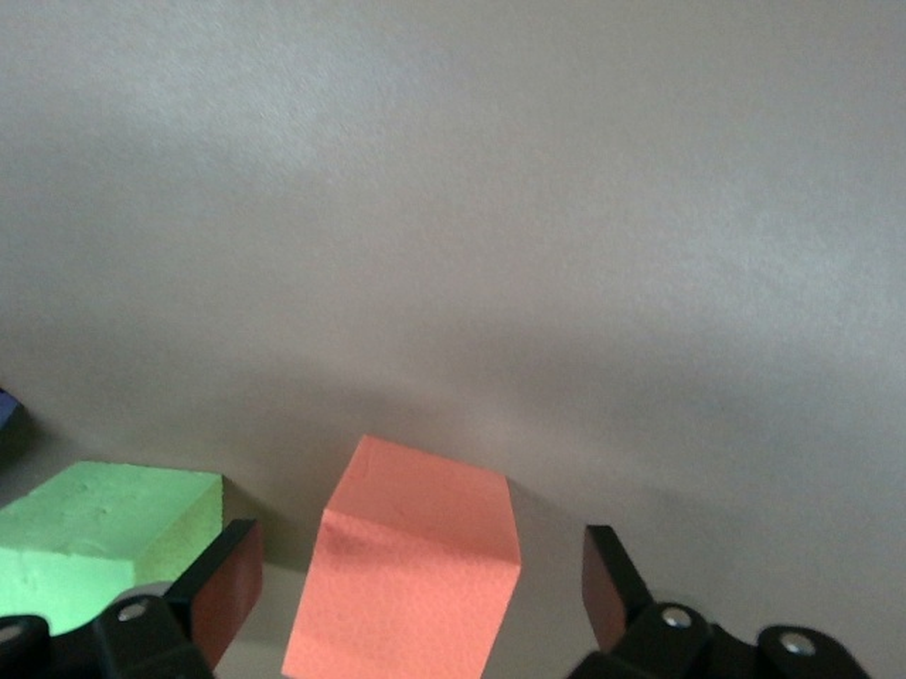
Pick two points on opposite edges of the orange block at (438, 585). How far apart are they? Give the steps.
Physical span ≈ 5.9 cm
Edges: (314, 553), (507, 604)
Span in pixels = √((507 - 314)² + (604 - 553)²) = 200 px
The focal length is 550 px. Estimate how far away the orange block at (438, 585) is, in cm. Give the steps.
Distance from the camera = focal length × physical span / span in pixels = 550 × 5.9 / 200 = 16.2 cm
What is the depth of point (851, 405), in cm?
21.2
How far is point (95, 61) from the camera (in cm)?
18.9
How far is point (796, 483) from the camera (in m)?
0.220
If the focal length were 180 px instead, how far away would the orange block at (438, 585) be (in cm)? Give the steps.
Distance from the camera = focal length × physical span / span in pixels = 180 × 5.9 / 200 = 5.3 cm
